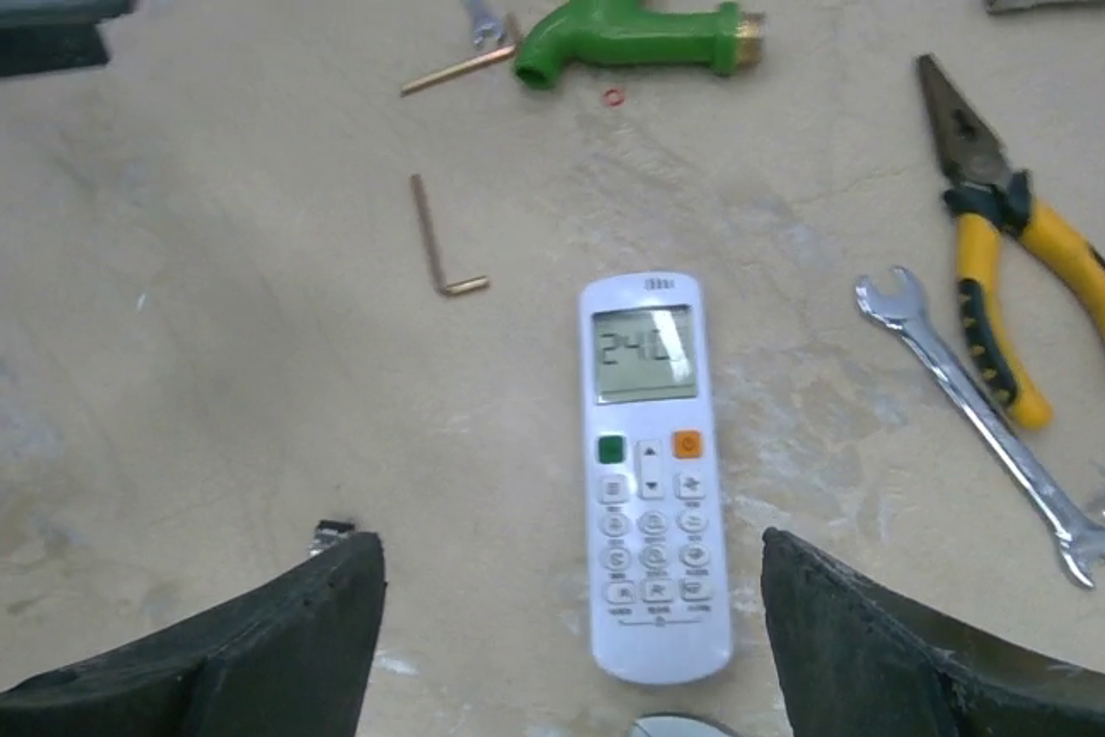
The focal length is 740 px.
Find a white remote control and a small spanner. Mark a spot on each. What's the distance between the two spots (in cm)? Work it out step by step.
White remote control: at (662, 640), depth ≈ 23.8 cm
Small spanner: at (1088, 545), depth ≈ 24.8 cm
Gap across the image ≈ 14.8 cm
Depth gap = 24.8 − 23.8 = 1.0 cm
Total distance = √(gap across the image² + depth gap²) = √(14.8² + 1.0²) = 14.8 cm
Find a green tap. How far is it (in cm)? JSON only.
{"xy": [636, 38], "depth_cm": 31.1}
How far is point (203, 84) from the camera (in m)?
0.356
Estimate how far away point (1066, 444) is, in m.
0.262
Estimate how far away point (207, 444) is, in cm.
30.0
